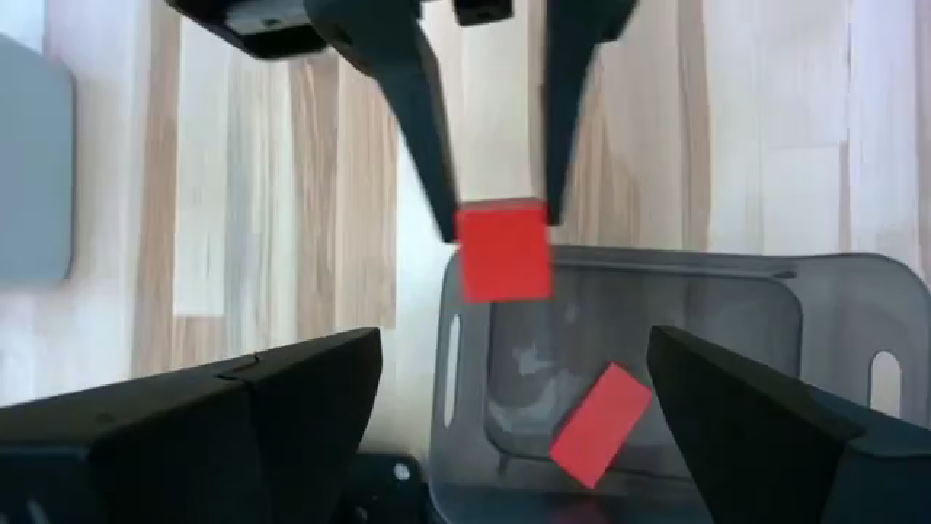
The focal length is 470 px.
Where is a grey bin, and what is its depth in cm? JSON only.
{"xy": [815, 297], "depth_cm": 26.0}
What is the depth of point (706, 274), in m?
0.272
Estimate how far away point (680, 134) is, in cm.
27.8
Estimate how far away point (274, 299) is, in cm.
32.6
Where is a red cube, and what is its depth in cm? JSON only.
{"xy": [504, 251], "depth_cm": 15.4}
